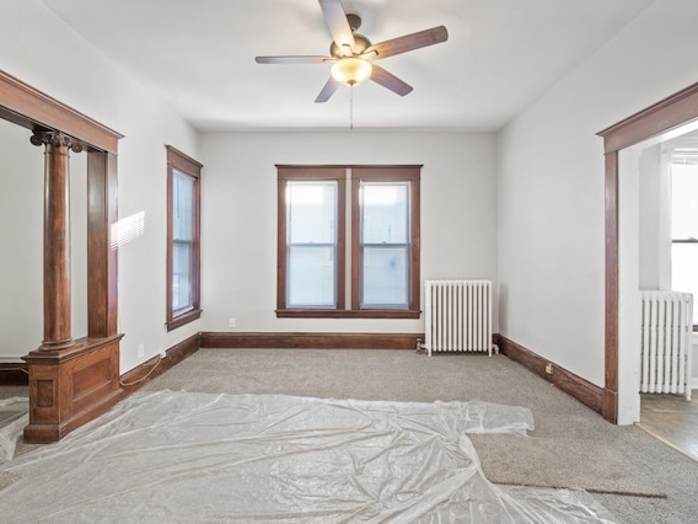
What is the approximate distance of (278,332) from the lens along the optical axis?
4.94m

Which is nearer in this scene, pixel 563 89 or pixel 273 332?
pixel 563 89

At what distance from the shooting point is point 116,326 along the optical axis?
3.10 m

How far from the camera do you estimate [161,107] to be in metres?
3.89

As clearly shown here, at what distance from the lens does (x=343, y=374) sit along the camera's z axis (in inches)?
152

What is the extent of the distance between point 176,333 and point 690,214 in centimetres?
565

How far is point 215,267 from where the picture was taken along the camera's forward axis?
4.96 metres

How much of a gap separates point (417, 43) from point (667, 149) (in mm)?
2847

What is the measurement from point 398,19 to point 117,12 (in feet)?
6.25

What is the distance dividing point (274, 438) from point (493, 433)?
4.98 feet

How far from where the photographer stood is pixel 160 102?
3.86 m

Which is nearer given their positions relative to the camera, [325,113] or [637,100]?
[637,100]

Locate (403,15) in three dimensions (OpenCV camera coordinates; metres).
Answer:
(0.37, -1.65, 2.44)

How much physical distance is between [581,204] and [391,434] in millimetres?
2449

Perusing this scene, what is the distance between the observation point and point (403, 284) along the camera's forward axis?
504cm

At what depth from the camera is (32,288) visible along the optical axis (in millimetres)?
3611

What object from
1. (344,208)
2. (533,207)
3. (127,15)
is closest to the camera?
(127,15)

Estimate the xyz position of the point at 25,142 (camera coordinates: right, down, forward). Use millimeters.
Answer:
(-3190, -1179, 3582)

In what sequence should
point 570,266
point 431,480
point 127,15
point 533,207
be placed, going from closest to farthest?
point 431,480 → point 127,15 → point 570,266 → point 533,207

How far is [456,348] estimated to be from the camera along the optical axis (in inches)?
183

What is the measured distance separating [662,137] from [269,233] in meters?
4.09

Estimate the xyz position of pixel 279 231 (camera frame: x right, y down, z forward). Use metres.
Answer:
(-0.95, -0.41, 4.96)

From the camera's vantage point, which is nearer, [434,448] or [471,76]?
[434,448]
